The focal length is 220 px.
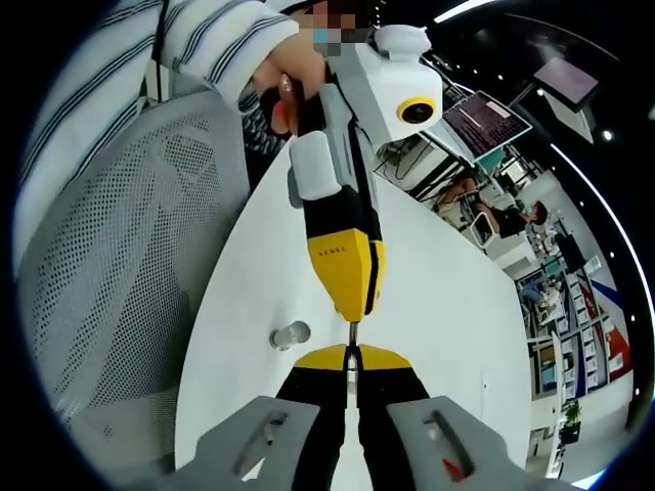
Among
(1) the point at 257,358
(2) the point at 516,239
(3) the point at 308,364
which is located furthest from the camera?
(2) the point at 516,239

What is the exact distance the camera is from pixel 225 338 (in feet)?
0.620

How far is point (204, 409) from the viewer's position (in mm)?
136

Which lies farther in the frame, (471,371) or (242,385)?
(471,371)

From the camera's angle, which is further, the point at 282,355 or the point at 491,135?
the point at 491,135

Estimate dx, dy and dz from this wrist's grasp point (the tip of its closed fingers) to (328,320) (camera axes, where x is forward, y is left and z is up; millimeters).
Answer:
(138, 20, -27)

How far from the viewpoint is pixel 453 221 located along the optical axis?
6.676ft

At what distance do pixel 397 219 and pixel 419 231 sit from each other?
2.81 inches

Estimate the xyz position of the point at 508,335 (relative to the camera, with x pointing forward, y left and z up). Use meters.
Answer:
(0.554, -0.594, -0.300)

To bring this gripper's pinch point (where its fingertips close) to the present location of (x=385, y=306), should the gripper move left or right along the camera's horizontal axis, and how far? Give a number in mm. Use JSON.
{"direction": "right", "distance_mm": 66}

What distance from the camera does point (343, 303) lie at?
111mm

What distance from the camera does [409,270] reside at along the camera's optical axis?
39.9 centimetres

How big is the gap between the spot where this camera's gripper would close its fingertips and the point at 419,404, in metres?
0.076

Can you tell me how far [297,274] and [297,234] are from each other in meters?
0.062

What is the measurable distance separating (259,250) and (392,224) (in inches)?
11.14

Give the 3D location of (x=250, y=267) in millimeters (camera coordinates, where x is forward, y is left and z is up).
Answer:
(243, 108, -20)

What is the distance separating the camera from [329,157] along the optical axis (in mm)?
97

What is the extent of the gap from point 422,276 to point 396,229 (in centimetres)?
11.1

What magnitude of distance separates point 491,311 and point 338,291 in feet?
2.172

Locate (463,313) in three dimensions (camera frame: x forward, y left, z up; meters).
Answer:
(0.439, -0.290, -0.149)

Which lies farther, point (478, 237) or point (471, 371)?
point (478, 237)

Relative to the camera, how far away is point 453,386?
31.5 cm

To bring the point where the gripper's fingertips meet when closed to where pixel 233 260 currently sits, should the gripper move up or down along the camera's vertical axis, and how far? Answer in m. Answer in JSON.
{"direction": "up", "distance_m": 0.050}

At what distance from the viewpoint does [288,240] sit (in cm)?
29.0

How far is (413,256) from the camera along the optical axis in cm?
43.0

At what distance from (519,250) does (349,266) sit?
3.717 m

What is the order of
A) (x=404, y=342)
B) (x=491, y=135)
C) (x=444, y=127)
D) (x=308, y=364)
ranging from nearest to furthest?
(x=308, y=364), (x=404, y=342), (x=491, y=135), (x=444, y=127)
